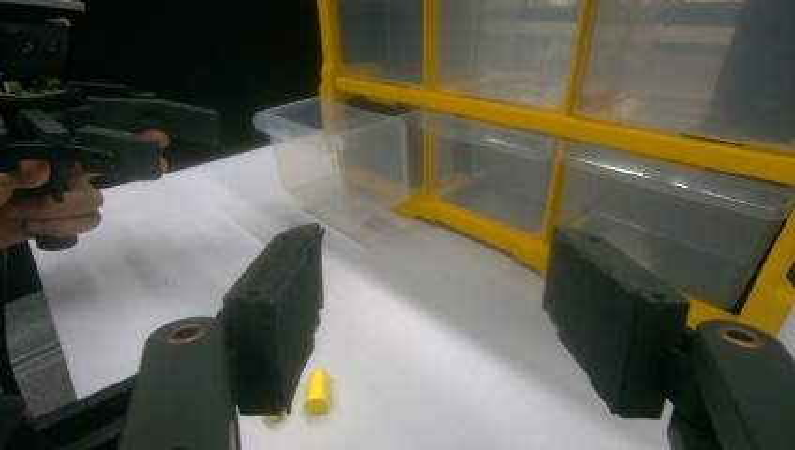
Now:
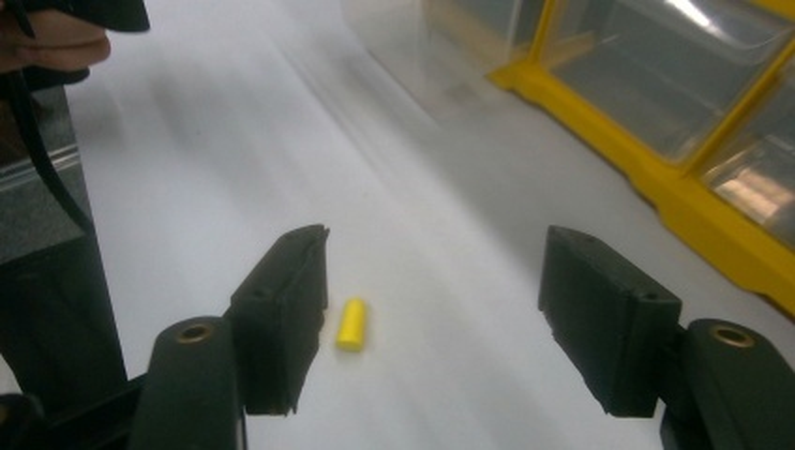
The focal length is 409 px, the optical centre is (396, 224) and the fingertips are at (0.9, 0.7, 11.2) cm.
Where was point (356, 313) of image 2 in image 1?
[320, 379]
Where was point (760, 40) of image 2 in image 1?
[541, 145]
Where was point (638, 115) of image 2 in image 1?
[506, 213]
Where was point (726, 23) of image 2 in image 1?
[521, 141]
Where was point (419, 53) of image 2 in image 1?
[343, 205]
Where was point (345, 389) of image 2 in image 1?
[316, 442]
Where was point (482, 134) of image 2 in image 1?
[402, 248]
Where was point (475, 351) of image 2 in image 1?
[432, 397]
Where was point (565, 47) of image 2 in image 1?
[447, 182]
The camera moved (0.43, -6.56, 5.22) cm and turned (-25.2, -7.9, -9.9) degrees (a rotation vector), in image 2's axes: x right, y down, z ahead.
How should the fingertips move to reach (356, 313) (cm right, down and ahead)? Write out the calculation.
Match in image 1: (320, 379)
Lens distortion: small
Corrected for the turn = (320, 379) rotated by (25.2, 7.9, 9.9) degrees = (372, 182)
Parallax in y = 182 - 313 = -131 px
Pixels from centre = 182 - 224 = -42 px
Depth = (focal length × move down - pixels from centre × move ahead) / parallax = (409 × (-6.56) - (-42) × 5.22) / (-131) = (-2683.04 - (-219.24)) / (-131) = -2463.8 / (-131) = 18.8 cm
Right of the camera = (x - centre x) × depth / focal length = (356 - 396) × 18.8 / 409 = -1.8 cm
Down from the camera = (y - centre y) × depth / focal length = (313 - 224) × 18.8 / 409 = 4.1 cm
From the fingertips = (right, down, depth) - fingertips = (-1.8, 4.1, 18.8) - (0.9, 0.7, 11.2) = (-2.7, 3.4, 7.6) cm
Between the fingers? no
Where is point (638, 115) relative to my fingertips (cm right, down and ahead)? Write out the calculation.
Match in image 1: (506, 213)
Lens distortion: small
Corrected for the turn = (506, 213) rotated by (25.2, 7.9, 9.9) degrees = (604, 42)
Parallax in y = 42 - 115 = -73 px
Pixels from centre = 42 - 224 = -182 px
Depth = (focal length × move down - pixels from centre × move ahead) / parallax = (409 × (-6.56) - (-182) × 5.22) / (-73) = (-2683.04 - (-950.04)) / (-73) = -1733 / (-73) = 23.7 cm
Right of the camera = (x - centre x) × depth / focal length = (638 - 396) × 23.7 / 409 = 14.0 cm
Down from the camera = (y - centre y) × depth / focal length = (115 - 224) × 23.7 / 409 = -6.3 cm
From the fingertips = (right, down, depth) - fingertips = (14.0, -6.3, 23.7) - (0.9, 0.7, 11.2) = (13.1, -7.0, 12.5) cm
Between the fingers? no
